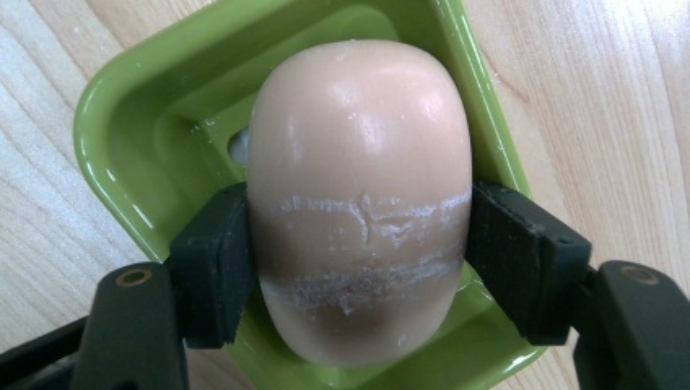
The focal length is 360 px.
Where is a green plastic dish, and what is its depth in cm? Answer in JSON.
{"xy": [163, 109], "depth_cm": 9.3}
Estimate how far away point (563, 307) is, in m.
0.070
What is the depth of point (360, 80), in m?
0.072
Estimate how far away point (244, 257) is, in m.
0.082
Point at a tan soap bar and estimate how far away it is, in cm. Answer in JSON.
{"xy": [360, 166], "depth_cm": 7.2}
